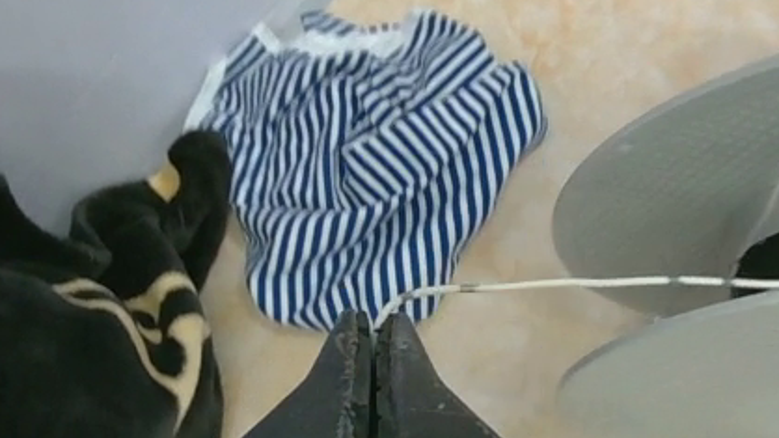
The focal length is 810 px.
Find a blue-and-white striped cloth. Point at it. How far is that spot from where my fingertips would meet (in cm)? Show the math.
Where the fingertips would meet: at (376, 334), depth ≈ 14.9 cm
Blue-and-white striped cloth: at (377, 122), depth ≈ 52.4 cm
Ahead = object depth − fingertip depth = 52.4 − 14.9 = 37.5 cm
Right of the fingertips ≈ 0.1 cm
Down from the fingertips ≈ -8.9 cm
Total distance = √(ahead² + right² + down²) = √(37.5² + 0.1² + (-8.9)²) = 38.5 cm
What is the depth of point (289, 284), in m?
0.505
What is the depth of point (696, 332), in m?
0.203
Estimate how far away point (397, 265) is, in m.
0.484
